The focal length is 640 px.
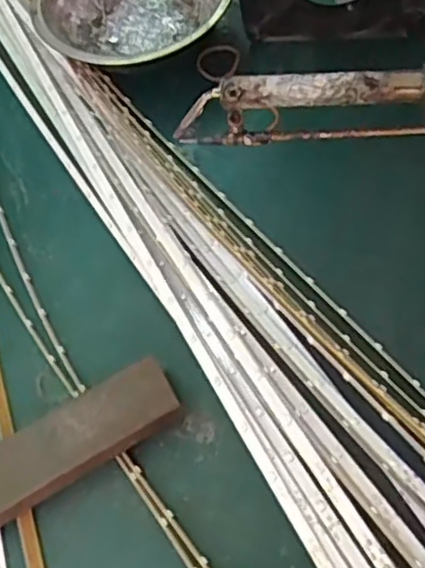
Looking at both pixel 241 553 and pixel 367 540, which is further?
pixel 241 553

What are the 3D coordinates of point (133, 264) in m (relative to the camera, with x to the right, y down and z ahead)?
(-0.041, -0.011, 0.353)

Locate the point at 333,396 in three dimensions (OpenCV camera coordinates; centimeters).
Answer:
(5.7, 5.2, 29.3)

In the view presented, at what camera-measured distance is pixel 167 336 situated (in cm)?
33.3

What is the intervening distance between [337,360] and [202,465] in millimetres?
80

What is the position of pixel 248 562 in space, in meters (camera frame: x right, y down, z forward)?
(0.017, 0.120, 0.282)

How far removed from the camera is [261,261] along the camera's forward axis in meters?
0.337

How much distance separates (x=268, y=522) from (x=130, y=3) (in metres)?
0.357

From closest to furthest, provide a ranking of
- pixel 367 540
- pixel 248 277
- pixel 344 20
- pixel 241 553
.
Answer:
1. pixel 367 540
2. pixel 241 553
3. pixel 248 277
4. pixel 344 20

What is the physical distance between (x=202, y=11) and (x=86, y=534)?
1.100 feet

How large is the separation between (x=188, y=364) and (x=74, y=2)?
274 mm

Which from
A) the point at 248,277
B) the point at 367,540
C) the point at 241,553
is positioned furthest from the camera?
the point at 248,277

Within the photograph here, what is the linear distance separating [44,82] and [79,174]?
0.279ft

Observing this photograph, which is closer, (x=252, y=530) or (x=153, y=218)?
(x=252, y=530)

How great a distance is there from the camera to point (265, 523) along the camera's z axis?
0.289 m

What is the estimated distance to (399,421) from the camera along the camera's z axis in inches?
11.17

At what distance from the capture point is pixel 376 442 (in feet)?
0.905

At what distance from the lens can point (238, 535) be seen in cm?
28.8

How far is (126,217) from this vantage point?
0.359 m

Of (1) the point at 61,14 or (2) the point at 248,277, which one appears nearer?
(2) the point at 248,277

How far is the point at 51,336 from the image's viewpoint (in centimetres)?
34.6

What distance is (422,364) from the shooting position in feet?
1.012

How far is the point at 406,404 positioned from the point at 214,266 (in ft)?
0.406
